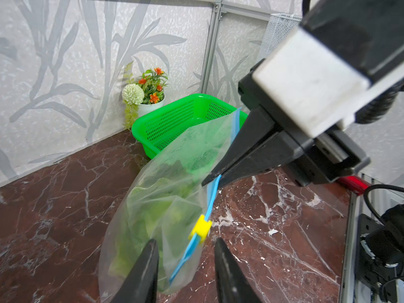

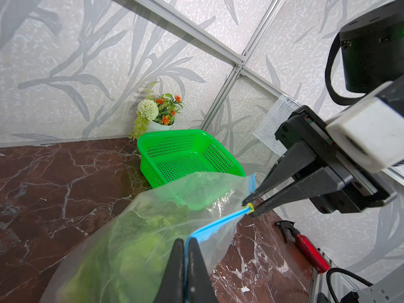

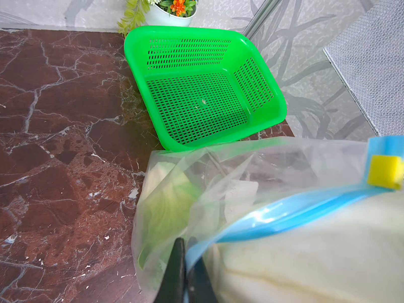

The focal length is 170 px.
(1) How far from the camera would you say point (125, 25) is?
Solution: approx. 13 inches
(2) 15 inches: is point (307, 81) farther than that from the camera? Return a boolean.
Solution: true
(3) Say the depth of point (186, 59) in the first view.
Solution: approx. 29 inches
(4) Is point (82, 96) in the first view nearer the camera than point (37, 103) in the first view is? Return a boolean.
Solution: false
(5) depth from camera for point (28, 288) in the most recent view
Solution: approx. 8 inches
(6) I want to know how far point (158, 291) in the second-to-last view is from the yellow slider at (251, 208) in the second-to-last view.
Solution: approx. 5 inches
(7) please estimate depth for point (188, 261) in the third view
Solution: approx. 3 inches
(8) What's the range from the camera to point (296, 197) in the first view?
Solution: approx. 21 inches
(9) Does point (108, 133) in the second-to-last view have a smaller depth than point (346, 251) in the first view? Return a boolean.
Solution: false
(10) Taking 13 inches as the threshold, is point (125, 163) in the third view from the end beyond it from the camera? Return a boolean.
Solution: true
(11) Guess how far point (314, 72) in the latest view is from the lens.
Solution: approx. 23 inches
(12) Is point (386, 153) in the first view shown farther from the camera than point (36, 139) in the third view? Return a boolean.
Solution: true
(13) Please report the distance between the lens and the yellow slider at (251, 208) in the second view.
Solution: approx. 7 inches
